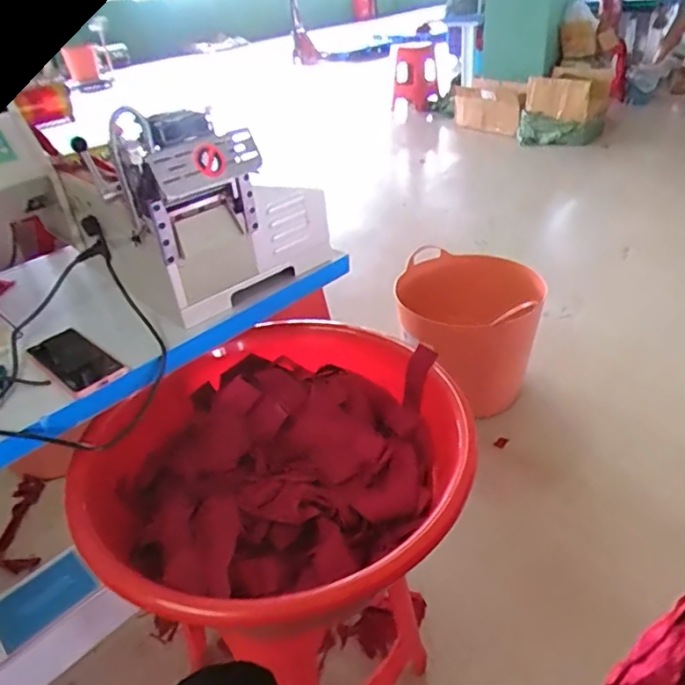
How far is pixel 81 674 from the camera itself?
1.14m

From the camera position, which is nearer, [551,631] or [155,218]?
[155,218]

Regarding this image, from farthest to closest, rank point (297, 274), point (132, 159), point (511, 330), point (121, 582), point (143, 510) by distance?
point (511, 330)
point (297, 274)
point (143, 510)
point (132, 159)
point (121, 582)

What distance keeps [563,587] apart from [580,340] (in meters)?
0.93

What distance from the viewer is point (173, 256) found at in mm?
757

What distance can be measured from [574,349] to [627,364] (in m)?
0.17

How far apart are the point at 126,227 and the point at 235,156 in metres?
0.20

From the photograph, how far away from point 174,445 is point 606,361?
151.8cm

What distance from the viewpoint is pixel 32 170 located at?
845mm

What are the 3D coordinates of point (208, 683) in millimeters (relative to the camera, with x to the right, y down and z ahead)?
(-141, 359, 592)

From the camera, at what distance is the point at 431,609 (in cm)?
122.1

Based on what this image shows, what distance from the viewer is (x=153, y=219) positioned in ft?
2.38

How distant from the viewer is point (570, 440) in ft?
5.37

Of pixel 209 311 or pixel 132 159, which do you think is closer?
pixel 132 159

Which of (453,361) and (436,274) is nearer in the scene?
(453,361)

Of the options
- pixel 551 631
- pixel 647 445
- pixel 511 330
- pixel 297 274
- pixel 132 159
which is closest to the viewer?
pixel 132 159

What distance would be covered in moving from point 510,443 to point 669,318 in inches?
36.89

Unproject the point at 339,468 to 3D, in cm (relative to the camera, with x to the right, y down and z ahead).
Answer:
(-0.4, 17.7, 79.2)

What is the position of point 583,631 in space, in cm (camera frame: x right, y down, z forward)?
(51.6, 62.0, 120.5)

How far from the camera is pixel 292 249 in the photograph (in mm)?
916

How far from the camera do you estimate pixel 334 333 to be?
3.162 ft

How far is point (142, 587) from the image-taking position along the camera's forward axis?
587 mm

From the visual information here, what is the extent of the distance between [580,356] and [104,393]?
1.58 m
